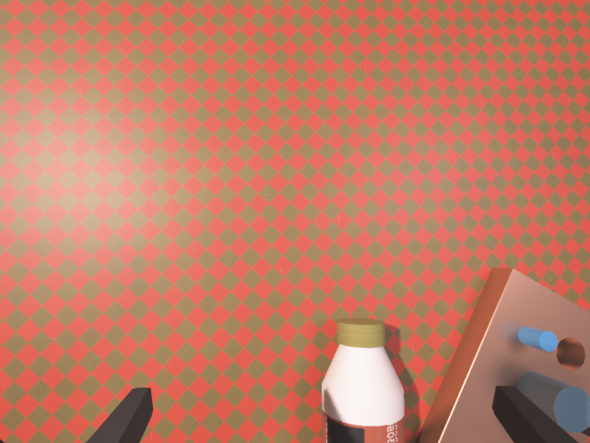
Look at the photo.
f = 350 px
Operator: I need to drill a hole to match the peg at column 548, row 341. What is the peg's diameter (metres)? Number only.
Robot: 0.012
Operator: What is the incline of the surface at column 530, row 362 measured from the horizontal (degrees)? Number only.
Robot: 0
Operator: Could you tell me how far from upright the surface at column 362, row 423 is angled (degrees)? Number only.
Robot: 74
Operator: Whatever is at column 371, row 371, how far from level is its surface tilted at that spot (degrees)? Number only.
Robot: 25
